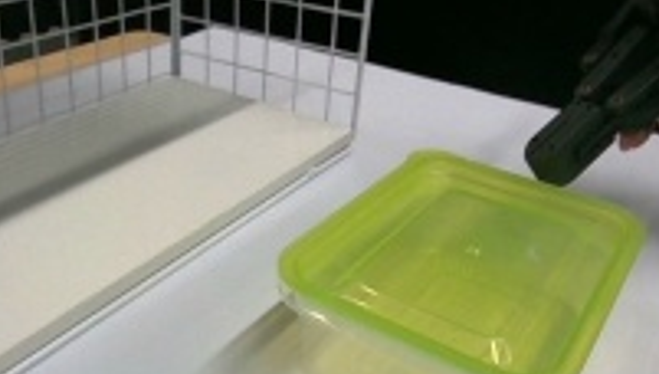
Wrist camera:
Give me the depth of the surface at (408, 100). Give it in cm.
58.0 cm
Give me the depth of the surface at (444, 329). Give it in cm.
29.9 cm
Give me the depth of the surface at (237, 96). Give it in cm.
51.0 cm
